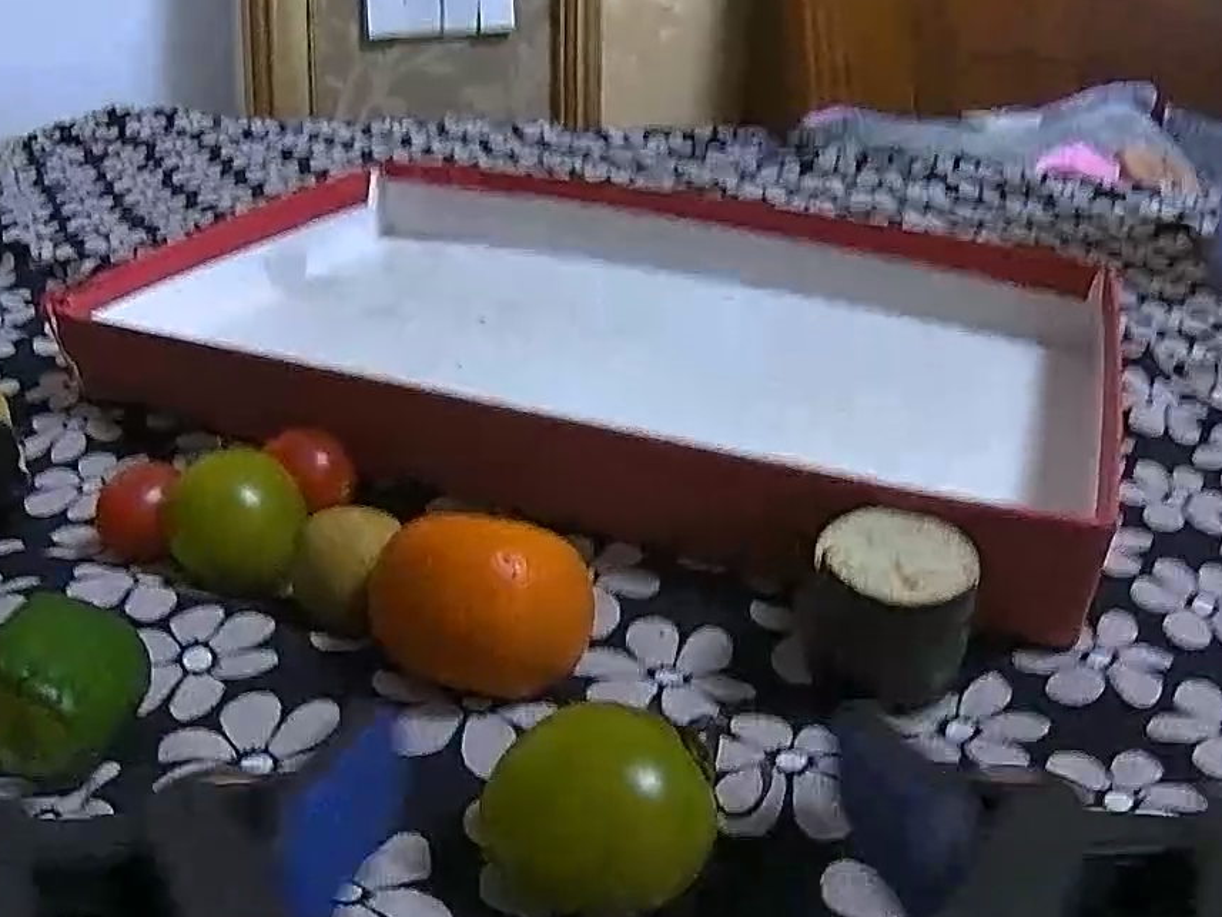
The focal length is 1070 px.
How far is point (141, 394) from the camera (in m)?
0.306
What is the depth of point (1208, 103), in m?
1.613
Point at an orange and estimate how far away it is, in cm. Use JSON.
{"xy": [481, 605], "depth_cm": 18.8}
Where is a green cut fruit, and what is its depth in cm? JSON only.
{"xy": [53, 683], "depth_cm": 16.4}
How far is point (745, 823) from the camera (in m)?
0.168
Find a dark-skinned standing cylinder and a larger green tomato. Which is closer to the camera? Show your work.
Dark-skinned standing cylinder: pixel (894, 605), depth ≈ 18.9 cm
Larger green tomato: pixel (599, 809), depth ≈ 14.2 cm
Compare the depths: 14.2 < 18.9
Closer to the camera: larger green tomato
